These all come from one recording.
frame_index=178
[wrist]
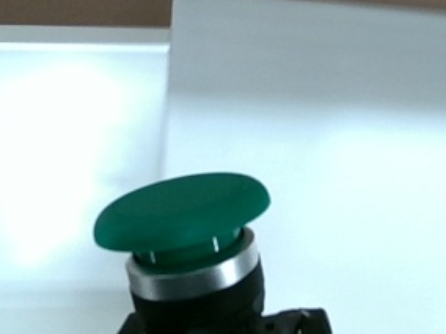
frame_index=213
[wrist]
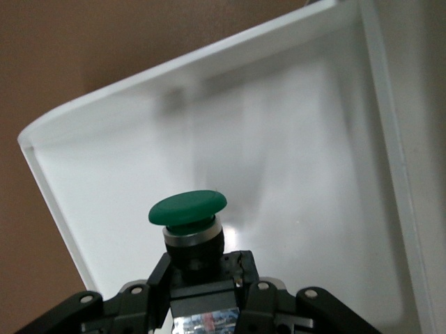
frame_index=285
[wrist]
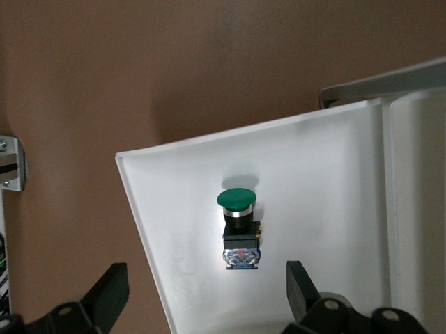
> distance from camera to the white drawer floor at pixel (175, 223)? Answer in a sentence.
Along the camera's viewing axis, the white drawer floor at pixel (175, 223) is 29.7 centimetres out.
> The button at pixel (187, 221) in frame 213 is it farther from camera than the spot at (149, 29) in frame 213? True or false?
False
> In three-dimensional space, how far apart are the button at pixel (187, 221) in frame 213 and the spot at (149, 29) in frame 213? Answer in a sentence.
A string stretched from the button at pixel (187, 221) in frame 213 to the spot at (149, 29) in frame 213 would measure 22.4 centimetres.
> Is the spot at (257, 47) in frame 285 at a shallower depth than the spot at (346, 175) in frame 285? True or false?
False
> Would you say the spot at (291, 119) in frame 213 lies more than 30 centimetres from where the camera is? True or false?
False
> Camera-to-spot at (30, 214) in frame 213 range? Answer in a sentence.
The spot at (30, 214) in frame 213 sits 30.7 centimetres from the camera.
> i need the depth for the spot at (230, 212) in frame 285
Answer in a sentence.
The spot at (230, 212) in frame 285 is at a depth of 26.0 centimetres.
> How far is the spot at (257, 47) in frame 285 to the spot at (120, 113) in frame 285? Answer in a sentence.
The distance from the spot at (257, 47) in frame 285 to the spot at (120, 113) in frame 285 is 19.1 centimetres.
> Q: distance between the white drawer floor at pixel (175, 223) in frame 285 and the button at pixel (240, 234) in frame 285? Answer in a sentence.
Taking depth into account, the white drawer floor at pixel (175, 223) in frame 285 and the button at pixel (240, 234) in frame 285 are 7.5 centimetres apart.
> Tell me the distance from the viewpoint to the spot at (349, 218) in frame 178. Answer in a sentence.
The z-distance from the camera to the spot at (349, 218) in frame 178 is 29.3 centimetres.
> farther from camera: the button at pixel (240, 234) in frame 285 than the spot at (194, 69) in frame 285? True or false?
False
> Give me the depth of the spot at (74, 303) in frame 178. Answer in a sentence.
Seen from the camera, the spot at (74, 303) in frame 178 lies at a depth of 55.5 centimetres.
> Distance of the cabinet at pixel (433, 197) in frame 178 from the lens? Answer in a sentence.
The depth of the cabinet at pixel (433, 197) in frame 178 is 28.7 centimetres.
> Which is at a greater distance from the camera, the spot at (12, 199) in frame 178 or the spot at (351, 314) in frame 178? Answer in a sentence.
Measured from the camera, the farther of the spot at (12, 199) in frame 178 and the spot at (351, 314) in frame 178 is the spot at (12, 199) in frame 178.
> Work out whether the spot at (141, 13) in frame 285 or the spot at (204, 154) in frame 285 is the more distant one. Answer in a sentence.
Seen from the camera, of the spot at (141, 13) in frame 285 and the spot at (204, 154) in frame 285 the further one is the spot at (141, 13) in frame 285.
